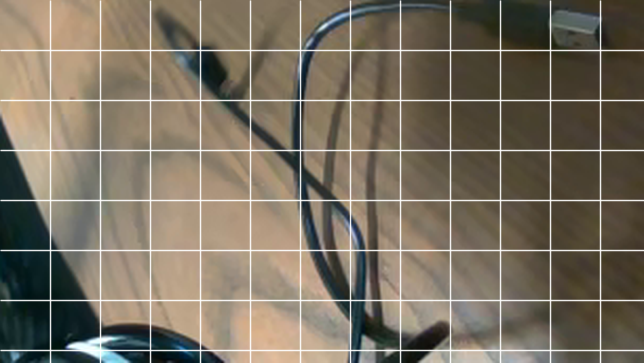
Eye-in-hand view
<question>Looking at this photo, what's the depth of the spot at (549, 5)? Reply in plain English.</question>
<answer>Roughly 21.1 cm from the viewpoint.</answer>
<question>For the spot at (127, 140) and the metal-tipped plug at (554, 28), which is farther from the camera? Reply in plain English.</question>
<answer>The spot at (127, 140) is the farther one.</answer>
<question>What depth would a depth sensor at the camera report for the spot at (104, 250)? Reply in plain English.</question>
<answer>About 35.8 cm.</answer>
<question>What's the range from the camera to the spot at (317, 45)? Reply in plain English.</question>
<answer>I'd estimate 27.8 cm.</answer>
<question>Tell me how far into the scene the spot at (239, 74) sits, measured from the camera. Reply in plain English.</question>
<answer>The spot at (239, 74) sits about 31.1 cm away.</answer>
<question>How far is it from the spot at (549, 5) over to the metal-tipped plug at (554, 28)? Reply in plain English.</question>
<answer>Somewhere around 0.8 cm.</answer>
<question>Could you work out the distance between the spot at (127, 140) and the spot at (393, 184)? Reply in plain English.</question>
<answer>Straight line: 19.4 cm.</answer>
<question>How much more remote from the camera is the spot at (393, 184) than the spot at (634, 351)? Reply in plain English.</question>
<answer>Around 6.3 cm deeper.</answer>
